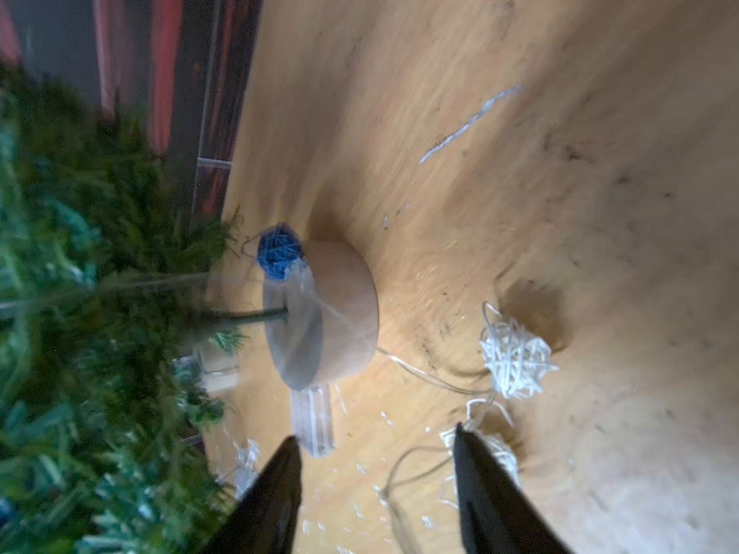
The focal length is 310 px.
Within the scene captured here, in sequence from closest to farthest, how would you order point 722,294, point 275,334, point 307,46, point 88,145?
point 722,294, point 88,145, point 275,334, point 307,46

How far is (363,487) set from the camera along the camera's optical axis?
26.0 cm

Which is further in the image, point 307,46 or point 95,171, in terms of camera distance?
point 307,46

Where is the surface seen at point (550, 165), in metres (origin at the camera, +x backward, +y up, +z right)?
(-0.132, 0.045, 0.078)

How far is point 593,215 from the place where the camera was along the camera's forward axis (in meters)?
0.121

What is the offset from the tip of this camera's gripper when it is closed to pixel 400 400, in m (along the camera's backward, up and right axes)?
(-0.121, -0.030, 0.020)

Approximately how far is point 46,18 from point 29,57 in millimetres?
46

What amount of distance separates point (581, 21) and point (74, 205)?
0.673 feet

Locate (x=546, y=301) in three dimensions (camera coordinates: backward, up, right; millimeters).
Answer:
(-137, -10, 79)

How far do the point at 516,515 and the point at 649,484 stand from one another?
8.8 cm

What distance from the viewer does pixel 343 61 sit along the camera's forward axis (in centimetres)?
24.6

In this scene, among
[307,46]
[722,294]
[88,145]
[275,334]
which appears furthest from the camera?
[307,46]

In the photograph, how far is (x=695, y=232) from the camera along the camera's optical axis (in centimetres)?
9.8

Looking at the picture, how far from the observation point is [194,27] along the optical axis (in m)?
0.384

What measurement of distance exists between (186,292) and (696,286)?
0.221 m

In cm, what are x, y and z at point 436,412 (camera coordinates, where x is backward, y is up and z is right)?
(-19.1, -7.8, 4.2)

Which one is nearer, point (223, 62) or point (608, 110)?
point (608, 110)

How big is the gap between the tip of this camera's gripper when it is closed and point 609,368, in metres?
0.096

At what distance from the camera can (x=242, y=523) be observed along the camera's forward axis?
0.065 meters

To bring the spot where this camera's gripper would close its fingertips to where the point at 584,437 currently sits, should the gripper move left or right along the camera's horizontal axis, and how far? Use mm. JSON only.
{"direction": "right", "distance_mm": 87}

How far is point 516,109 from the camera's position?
0.466 feet

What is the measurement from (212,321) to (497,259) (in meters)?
0.174

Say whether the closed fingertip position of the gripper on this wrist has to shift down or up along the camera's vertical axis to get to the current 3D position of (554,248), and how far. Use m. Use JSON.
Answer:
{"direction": "up", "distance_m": 0.061}

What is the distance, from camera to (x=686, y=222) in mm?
100

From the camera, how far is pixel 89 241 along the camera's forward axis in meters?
0.123

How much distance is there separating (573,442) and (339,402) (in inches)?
7.55

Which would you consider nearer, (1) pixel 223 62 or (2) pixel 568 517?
(2) pixel 568 517
